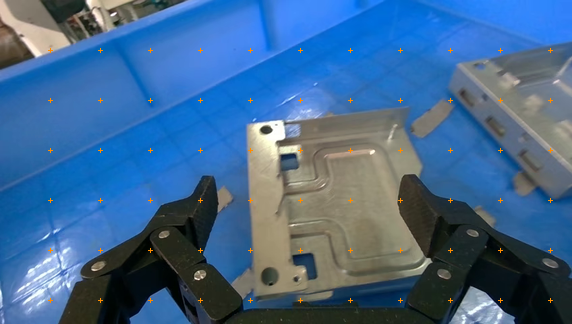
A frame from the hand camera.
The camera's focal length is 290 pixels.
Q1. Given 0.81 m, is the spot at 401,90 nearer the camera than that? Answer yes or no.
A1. Yes

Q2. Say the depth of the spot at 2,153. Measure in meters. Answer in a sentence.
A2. Measured from the camera, the spot at 2,153 is 0.326 m away.

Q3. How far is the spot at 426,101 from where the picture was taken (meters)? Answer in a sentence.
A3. Looking through the camera, the spot at 426,101 is about 0.375 m away.

